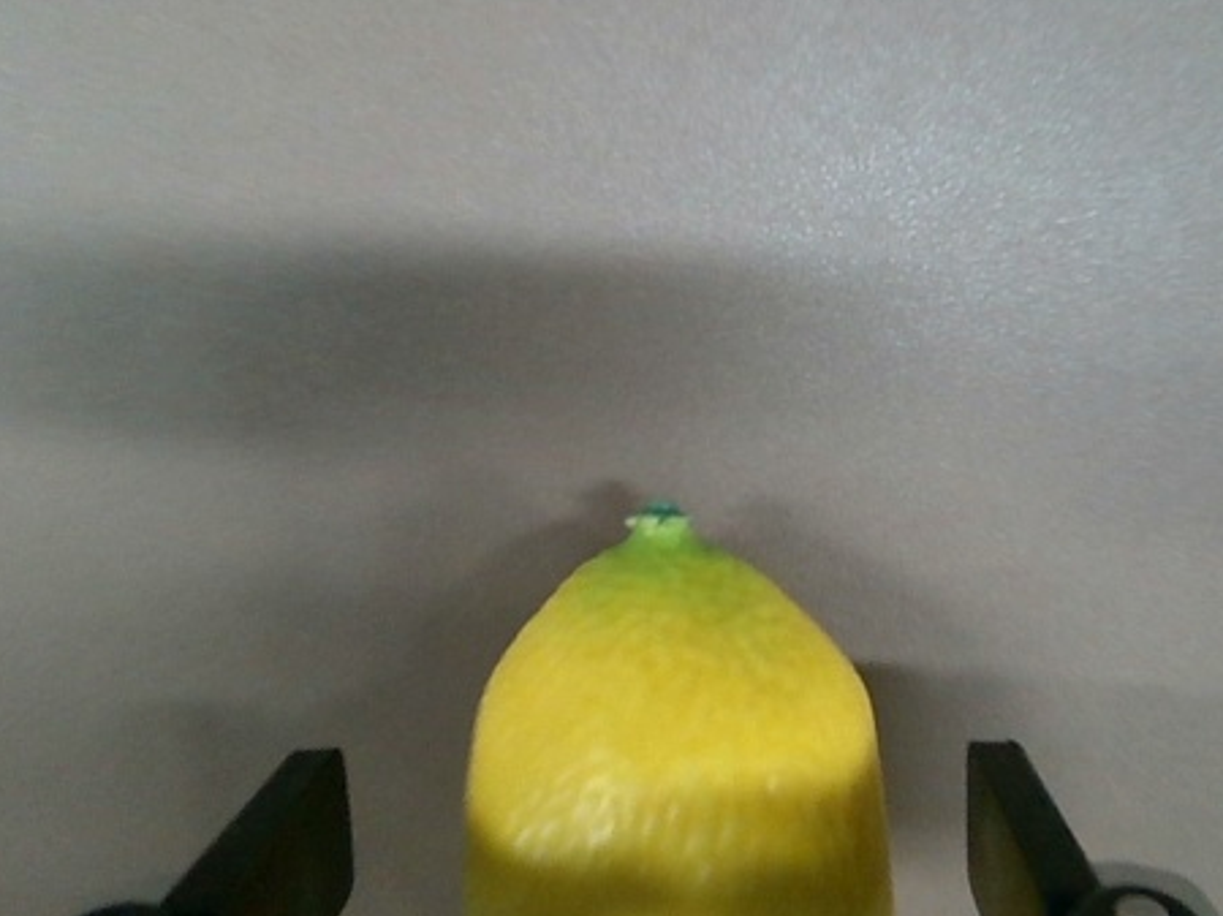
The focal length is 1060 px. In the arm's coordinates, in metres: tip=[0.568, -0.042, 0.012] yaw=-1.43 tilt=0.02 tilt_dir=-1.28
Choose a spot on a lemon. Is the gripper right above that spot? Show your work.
Lemon: at (678, 781)
Where the gripper would land: (659, 759)
Gap right in the picture ≈ 0.003 m
Gap up in the picture ≈ 0.017 m (as if seen from straight overhead; perspective puts the point's pixel below the landing spot)
Picture right, in the arm's axes = (cos(yaw), sin(yaw)) = (cos(-1.43), sin(-1.43)) = (0.140, -0.990)
Picture up, in the arm's axes = (-sin(yaw), cos(yaw)) = (0.990, 0.140)
Move = gap right · picture right + gap up · picture up = 0.003 · (0.140, -0.990) + 0.017 · (0.990, 0.140) = (0.017, -0.001) m
New position = tip + move = (0.568, -0.042) + (0.017, -0.001) = (0.585, -0.043) m
Length of the move = √(0.017² + (-0.001)²) = 0.017 m
Lined up (within 0.02 m)? 0.017 < 0.02, so yes
